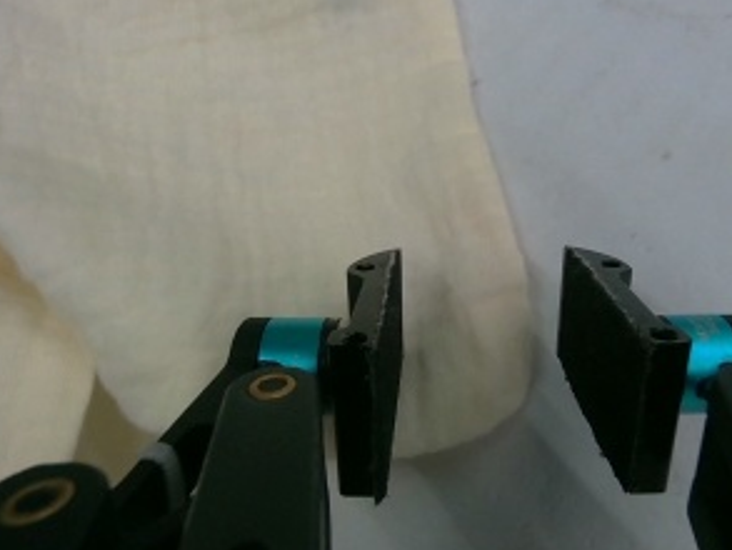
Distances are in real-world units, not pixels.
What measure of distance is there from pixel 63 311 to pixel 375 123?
0.09 m

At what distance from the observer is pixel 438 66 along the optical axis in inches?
5.63

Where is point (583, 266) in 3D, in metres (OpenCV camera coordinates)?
(0.035, -0.001, 0.084)

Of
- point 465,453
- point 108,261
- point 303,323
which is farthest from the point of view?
point 108,261

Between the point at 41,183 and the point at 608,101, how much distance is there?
0.491ft

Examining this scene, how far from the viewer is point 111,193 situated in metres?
0.15

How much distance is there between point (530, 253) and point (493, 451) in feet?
0.14

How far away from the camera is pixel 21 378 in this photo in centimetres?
14.5

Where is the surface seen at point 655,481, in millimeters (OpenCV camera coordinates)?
(39, 28, 69)

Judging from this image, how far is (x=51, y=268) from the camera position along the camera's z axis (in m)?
0.14

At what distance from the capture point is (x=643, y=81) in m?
0.12

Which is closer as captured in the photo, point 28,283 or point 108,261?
point 108,261

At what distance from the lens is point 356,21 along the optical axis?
0.16 meters

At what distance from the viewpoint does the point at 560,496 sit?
0.321 ft

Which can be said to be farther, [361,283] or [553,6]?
[553,6]

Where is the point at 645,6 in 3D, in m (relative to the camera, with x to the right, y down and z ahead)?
(0.072, -0.069, 0.131)

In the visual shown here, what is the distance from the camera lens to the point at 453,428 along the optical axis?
0.354 ft

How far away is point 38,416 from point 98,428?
34 mm

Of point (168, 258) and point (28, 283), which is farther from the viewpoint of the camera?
point (28, 283)

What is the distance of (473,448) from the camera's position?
0.347 ft

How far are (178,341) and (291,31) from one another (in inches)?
3.88

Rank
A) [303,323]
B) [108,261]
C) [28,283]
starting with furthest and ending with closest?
[28,283] → [108,261] → [303,323]
